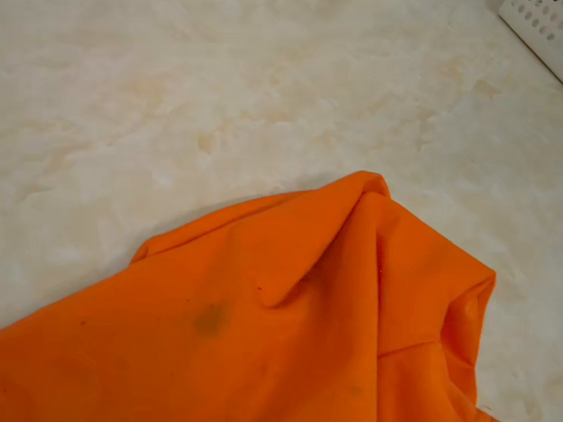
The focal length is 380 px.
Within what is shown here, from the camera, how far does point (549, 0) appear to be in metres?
0.541

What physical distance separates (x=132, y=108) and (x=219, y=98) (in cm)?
8.0

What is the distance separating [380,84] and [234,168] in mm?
208

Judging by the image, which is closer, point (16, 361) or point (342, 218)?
point (16, 361)

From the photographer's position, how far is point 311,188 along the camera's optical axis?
326 mm

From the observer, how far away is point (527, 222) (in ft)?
1.240

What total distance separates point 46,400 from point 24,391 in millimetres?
12

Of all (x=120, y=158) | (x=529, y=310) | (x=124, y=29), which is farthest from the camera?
(x=124, y=29)

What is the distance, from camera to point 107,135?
0.961 feet

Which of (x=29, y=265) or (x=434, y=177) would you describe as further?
(x=434, y=177)

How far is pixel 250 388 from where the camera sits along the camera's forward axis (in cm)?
18.8

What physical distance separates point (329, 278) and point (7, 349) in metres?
0.177

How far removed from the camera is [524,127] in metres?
0.466

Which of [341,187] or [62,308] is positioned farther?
[341,187]

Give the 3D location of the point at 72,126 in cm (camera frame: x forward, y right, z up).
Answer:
(28.7, -16.6, 6.3)

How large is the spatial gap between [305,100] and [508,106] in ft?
0.794

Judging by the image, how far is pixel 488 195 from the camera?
0.385 metres

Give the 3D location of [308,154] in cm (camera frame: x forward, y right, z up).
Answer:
(34.7, 2.0, 4.5)

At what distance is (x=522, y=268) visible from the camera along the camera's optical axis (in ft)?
1.129

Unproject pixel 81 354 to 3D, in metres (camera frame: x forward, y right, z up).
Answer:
(0.181, -0.105, -0.070)

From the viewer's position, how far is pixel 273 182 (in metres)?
0.318

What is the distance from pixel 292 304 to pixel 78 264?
5.45 inches

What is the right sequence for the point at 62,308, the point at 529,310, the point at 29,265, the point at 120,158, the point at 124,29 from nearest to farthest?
the point at 62,308 → the point at 29,265 → the point at 120,158 → the point at 529,310 → the point at 124,29
